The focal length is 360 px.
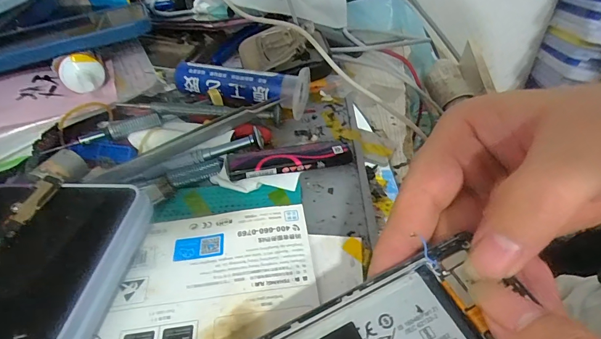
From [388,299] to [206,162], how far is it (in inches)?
5.99

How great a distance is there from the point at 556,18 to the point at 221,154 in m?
0.919

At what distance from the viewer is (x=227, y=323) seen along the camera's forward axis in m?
0.155

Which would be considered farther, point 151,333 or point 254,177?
point 254,177

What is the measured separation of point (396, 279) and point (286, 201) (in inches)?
3.80

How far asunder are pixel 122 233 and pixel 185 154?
84mm

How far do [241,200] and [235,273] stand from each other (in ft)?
0.181

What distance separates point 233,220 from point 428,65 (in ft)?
0.963

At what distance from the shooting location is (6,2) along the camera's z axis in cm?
33.4

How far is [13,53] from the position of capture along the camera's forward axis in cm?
33.3

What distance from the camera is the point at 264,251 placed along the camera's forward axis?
0.181 m

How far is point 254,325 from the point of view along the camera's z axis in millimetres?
155

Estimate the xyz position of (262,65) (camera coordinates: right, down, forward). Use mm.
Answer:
(-31, -85, 294)

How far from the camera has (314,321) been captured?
132mm

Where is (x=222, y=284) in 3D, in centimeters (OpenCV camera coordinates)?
(-3.7, 5.4, 17.0)

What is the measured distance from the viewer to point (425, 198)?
149 millimetres

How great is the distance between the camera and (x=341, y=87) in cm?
31.4

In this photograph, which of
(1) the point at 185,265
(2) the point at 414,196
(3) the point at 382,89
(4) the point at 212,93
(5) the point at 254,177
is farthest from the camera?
(3) the point at 382,89

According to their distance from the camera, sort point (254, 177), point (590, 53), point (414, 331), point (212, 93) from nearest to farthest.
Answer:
point (414, 331), point (254, 177), point (212, 93), point (590, 53)

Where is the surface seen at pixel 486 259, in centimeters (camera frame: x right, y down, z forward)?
(6.6, 3.2, 12.6)

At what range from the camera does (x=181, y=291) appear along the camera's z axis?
0.167 m

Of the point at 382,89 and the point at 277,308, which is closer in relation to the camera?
the point at 277,308

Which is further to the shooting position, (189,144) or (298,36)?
(298,36)
